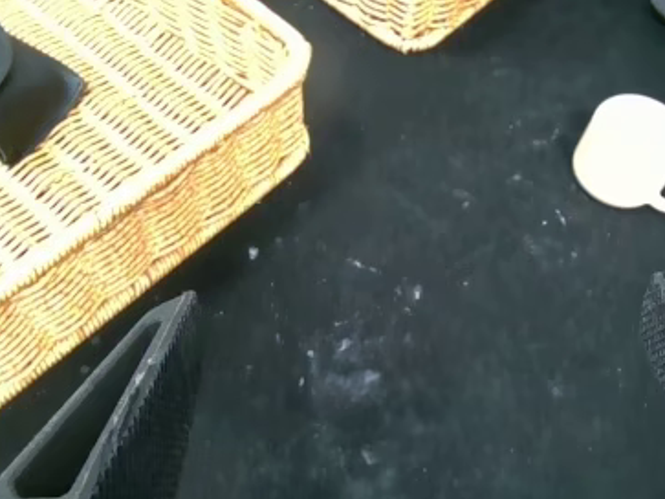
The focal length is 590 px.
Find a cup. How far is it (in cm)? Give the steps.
Location: (629, 149)
Opposite edges: (633, 208), (646, 96)
Span in pixels = √((646 - 633)² + (208 - 96)²) = 113 px
Actual span ≈ 6.3 cm
Depth = focal length · actual span / span in pixels = 590 · 6.3 / 113 = 32.9 cm
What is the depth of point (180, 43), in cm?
37.0
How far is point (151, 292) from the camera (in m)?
0.305
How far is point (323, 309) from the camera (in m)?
0.309
